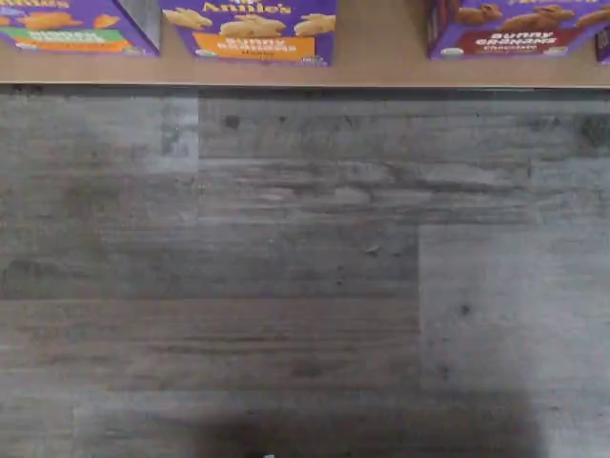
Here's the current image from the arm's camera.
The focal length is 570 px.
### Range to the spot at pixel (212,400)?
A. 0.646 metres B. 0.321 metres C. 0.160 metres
A

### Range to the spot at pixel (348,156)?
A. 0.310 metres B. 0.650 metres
B

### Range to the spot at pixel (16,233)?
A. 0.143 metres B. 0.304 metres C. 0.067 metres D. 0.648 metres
D

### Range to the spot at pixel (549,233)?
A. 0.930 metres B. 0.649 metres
B

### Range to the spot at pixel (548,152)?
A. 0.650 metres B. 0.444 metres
A

